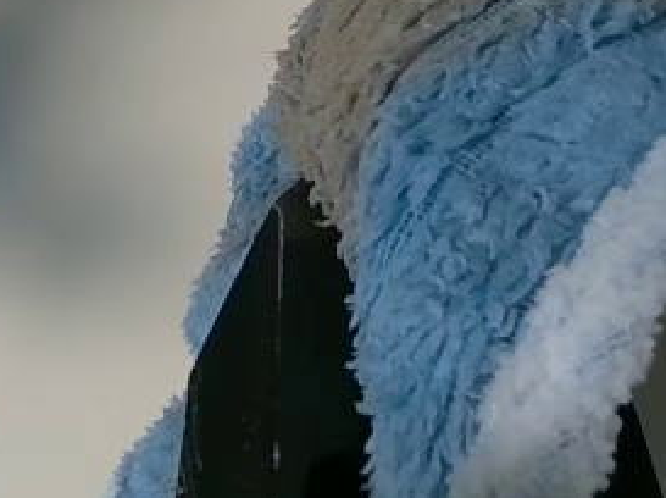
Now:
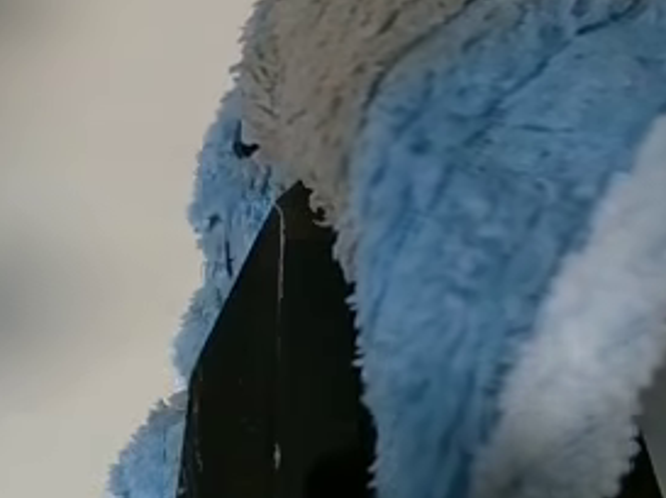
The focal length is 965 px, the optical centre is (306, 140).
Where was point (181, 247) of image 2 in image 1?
hidden
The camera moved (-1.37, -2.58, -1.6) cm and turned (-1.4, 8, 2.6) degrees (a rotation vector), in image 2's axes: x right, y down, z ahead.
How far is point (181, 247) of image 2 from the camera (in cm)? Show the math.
Match in image 1: hidden, so can't triangulate
Depth ~ 25.2 cm
